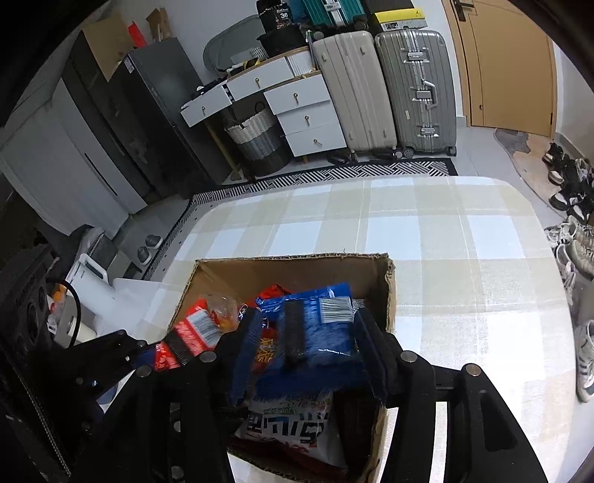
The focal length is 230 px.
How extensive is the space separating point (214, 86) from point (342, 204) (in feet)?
5.239

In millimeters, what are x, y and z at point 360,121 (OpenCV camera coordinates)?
(340, -886, 1266)

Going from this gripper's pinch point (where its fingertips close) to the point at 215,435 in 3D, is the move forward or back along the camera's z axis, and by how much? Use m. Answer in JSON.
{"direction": "back", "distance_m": 0.087}

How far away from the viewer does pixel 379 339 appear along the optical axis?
87 millimetres

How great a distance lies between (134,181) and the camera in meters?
2.279

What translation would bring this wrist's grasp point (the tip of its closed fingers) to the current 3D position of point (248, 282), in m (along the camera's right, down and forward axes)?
(-0.070, -0.008, 0.129)

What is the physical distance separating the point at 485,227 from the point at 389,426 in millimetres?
292

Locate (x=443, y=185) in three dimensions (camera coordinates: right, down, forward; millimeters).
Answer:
(239, -127, 338)

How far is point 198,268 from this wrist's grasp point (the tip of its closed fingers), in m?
0.171

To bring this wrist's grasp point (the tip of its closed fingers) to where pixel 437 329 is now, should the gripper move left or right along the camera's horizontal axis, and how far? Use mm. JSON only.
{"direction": "right", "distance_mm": 141}

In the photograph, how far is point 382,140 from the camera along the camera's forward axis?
134.3 centimetres

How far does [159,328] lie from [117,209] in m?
3.656

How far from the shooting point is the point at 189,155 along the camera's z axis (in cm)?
170.3

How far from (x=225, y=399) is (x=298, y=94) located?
5.123 ft

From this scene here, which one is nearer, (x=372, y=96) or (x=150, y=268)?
(x=372, y=96)

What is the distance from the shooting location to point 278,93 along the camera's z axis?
1.194 metres

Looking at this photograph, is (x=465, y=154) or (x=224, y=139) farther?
(x=224, y=139)

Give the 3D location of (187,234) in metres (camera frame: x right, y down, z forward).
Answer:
(-0.985, -0.192, 1.675)

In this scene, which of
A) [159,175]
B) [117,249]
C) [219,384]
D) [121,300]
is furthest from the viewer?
[159,175]

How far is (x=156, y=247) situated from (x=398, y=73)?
7.498 feet

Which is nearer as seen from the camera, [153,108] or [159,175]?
[153,108]

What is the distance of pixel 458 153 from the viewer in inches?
49.95

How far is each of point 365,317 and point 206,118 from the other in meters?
2.006

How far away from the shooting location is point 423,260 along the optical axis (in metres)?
0.271

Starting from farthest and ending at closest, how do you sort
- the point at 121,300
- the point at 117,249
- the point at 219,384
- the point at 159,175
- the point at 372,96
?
the point at 159,175, the point at 117,249, the point at 372,96, the point at 121,300, the point at 219,384

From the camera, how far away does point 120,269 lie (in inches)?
52.97

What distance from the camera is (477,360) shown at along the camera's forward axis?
0.172m
